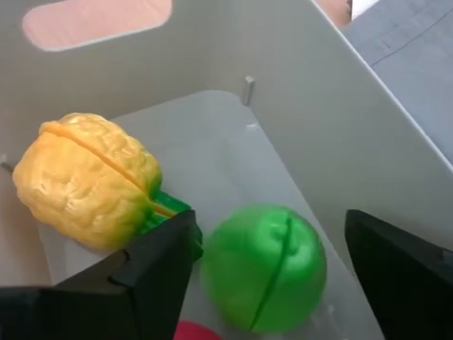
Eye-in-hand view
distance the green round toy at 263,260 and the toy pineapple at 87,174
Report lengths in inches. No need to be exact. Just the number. 3
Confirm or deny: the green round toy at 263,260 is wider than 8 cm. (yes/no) no
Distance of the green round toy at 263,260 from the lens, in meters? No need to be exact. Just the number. 0.09
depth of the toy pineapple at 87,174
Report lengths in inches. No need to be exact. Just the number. 4
